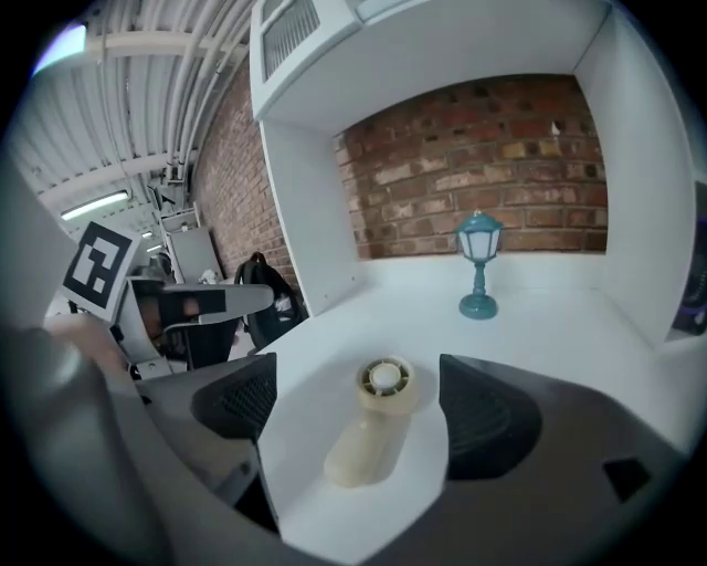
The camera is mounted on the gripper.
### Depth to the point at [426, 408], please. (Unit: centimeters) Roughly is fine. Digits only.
15

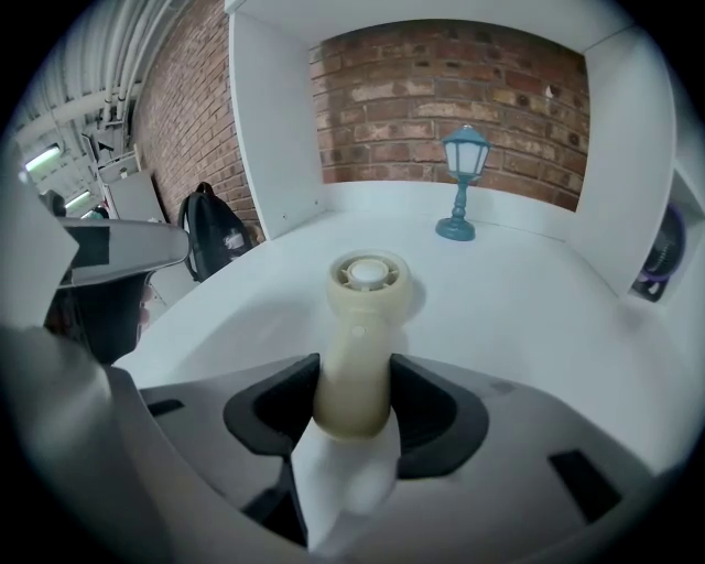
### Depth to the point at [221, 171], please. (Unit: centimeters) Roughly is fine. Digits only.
68

